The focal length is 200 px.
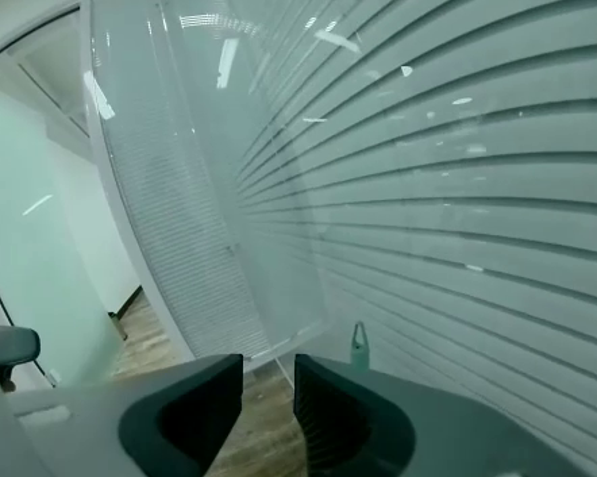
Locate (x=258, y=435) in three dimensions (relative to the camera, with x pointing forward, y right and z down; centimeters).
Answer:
(61.9, -14.0, 82.2)

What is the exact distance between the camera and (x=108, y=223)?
109.05 inches

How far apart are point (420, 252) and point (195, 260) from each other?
2.951 ft

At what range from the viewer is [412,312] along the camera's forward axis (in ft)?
0.574

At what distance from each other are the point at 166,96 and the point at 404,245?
107.7 centimetres

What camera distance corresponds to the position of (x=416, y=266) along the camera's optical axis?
160 mm

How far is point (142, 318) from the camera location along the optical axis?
197.4 cm

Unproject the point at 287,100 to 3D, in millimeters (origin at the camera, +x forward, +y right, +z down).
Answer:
(229, -10, -170)

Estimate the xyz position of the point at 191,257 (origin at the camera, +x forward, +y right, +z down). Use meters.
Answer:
(0.836, -0.483, 0.081)

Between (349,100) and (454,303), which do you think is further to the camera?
(349,100)

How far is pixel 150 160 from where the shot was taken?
714 millimetres

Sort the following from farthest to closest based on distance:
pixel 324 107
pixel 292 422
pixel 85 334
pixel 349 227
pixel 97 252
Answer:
pixel 97 252 > pixel 85 334 > pixel 292 422 > pixel 349 227 > pixel 324 107

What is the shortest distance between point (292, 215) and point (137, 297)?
3.949 metres

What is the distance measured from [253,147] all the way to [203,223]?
0.598 metres

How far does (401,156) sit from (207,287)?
943 mm

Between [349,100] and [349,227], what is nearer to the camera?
[349,100]

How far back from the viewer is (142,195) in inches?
27.97

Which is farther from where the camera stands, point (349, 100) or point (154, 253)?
point (154, 253)

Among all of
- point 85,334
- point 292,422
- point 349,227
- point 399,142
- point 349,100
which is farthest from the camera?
point 85,334

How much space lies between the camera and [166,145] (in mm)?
741

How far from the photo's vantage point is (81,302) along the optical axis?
3.403ft

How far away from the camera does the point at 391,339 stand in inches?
8.28

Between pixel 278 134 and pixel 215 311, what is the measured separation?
89.8 cm
